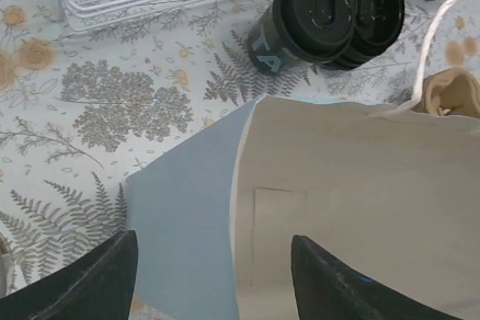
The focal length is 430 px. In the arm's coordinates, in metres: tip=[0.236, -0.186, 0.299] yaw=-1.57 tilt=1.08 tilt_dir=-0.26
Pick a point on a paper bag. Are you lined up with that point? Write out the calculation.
Paper bag: pixel (208, 259)
Spot straight below the gripper: (85, 250)
Offset right in the image ≈ 0.021 m
Offset up in the image ≈ -0.005 m
Image right, in the arm's axes = (cos(yaw), sin(yaw)) = (cos(-1.57), sin(-1.57)) = (0.001, -1.000)
Image up, in the arm's axes = (-sin(yaw), cos(yaw)) = (1.000, 0.001)
Move = offset right * image right + offset up * image up = 0.021 * (0.001, -1.000) + (-0.005) * (1.000, 0.001) = (-0.005, -0.021) m
Target = tip + move = (0.236, -0.186) + (-0.005, -0.021) = (0.231, -0.207) m
Distance to move = sqrt((-0.005)^2 + (-0.021)^2) = 0.022 m
Lined up (within 0.02 m)? 0.022 >= 0.02, so no
